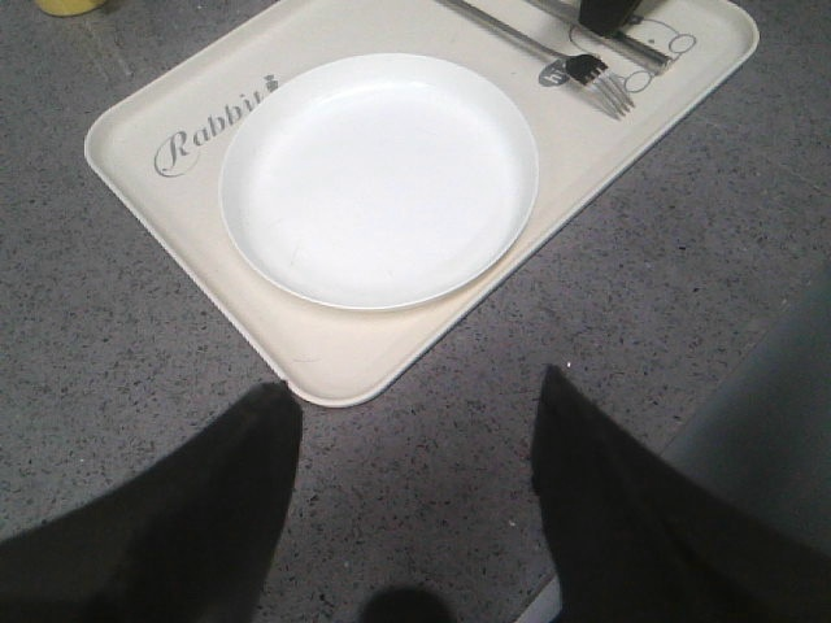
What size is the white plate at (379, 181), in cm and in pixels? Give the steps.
True span ≈ 18.3 cm
Edge pixels: (221, 181), (536, 181)
Span in pixels = 536 − 221 = 315 px
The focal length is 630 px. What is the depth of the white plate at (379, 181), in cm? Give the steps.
Depth = focal length × true span / span in pixels = 630 × 18.3 / 315 = 36.6 cm
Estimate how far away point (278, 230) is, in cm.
37.2
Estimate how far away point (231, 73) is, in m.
0.441
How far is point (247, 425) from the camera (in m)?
0.096
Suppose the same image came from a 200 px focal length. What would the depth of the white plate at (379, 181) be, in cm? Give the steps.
Depth = focal length × true span / span in pixels = 200 × 18.3 / 315 = 11.6 cm
